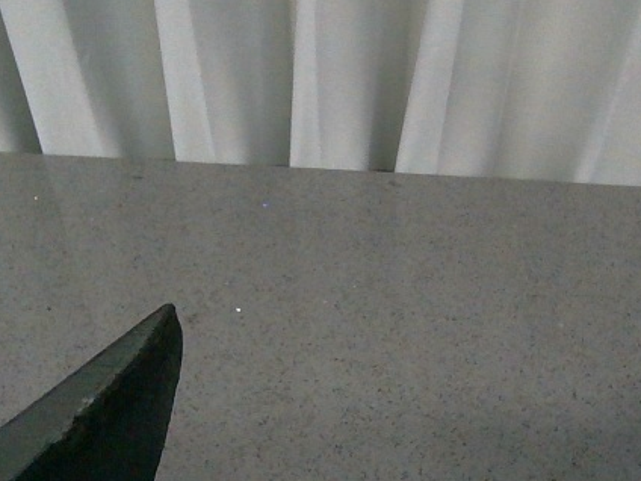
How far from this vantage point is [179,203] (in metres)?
0.64

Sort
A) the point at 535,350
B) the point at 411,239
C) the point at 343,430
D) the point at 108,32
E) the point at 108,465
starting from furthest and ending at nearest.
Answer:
the point at 108,32 > the point at 411,239 > the point at 535,350 > the point at 343,430 > the point at 108,465

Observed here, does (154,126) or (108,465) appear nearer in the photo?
(108,465)

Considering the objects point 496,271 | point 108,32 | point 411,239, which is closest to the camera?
point 496,271

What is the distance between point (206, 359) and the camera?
460 millimetres

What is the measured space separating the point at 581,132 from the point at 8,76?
0.65 metres

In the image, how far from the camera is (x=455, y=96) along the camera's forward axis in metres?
0.62

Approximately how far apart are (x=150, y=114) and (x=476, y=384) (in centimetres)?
47.5

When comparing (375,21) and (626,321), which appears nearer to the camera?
(626,321)

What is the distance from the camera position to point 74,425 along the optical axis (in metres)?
0.07

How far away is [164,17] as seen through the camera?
1.942 ft

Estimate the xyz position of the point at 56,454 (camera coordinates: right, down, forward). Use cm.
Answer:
(-2.9, 2.4, 7.0)

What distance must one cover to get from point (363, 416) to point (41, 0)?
496 mm

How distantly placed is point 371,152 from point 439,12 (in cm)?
18.4

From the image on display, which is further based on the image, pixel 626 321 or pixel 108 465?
pixel 626 321

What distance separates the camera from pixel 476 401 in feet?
1.38

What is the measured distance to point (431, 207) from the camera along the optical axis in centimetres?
62.4

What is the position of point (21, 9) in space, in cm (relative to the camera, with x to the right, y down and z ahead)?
(-29.5, -22.8, 60.5)

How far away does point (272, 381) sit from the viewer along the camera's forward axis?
44.1cm

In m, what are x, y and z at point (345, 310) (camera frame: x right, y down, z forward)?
(0.021, 0.057, 0.499)

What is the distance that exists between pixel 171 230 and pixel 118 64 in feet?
0.67

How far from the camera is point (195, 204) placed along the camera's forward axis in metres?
0.64

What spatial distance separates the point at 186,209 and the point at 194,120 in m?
0.10
